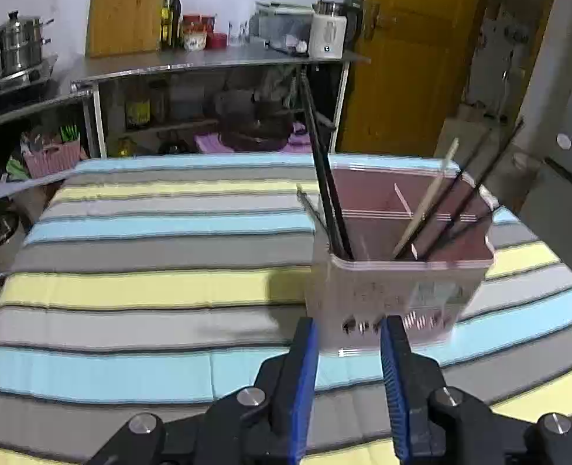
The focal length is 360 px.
I want to know how far the pink divided utensil holder at pixel <400, 295> is from the camera.
A: 396 mm B: 277 mm
Answer: B: 277 mm
Say the depth of the metal counter at pixel <211, 57>.
A: 1214 mm B: 579 mm C: 132 mm D: 276 mm
Answer: A: 1214 mm
The striped tablecloth at pixel <147, 289> or the spot at pixel <177, 94>: which one is farther away from the camera?
A: the striped tablecloth at pixel <147, 289> B: the spot at pixel <177, 94>
Answer: B: the spot at pixel <177, 94>
